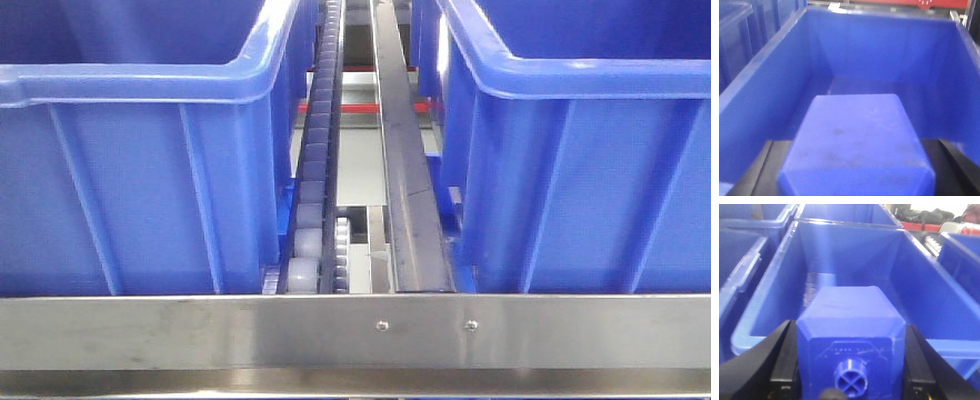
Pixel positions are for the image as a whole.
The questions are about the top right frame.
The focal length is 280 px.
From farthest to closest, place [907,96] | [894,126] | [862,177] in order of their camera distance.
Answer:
[907,96] > [894,126] > [862,177]

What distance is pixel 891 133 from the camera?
85mm

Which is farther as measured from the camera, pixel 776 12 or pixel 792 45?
pixel 776 12

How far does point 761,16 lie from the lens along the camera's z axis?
0.68 meters

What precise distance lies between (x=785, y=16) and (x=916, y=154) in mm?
852

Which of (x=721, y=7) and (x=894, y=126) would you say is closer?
(x=894, y=126)

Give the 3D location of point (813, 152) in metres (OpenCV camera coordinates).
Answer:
(-0.010, 0.015, 0.077)

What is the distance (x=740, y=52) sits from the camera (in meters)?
0.62

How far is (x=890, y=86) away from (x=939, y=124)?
15.1 centimetres

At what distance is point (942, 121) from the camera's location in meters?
0.57

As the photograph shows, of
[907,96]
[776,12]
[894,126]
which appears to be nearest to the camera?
[894,126]

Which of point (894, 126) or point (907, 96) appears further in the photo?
point (907, 96)

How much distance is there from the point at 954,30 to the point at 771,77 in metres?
0.39

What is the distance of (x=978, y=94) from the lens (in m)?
0.41

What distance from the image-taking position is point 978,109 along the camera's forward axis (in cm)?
40.7

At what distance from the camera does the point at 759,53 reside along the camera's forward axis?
0.44 meters

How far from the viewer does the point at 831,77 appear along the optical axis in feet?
2.25

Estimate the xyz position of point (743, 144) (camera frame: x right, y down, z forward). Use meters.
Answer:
(-0.143, 0.062, 0.385)

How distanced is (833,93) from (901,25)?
0.711 feet

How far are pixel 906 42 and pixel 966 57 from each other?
0.547 ft

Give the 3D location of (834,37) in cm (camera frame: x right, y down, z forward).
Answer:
(-3.4, -14.1, 63.9)

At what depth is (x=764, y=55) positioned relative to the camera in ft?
1.43

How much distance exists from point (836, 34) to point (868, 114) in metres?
0.56
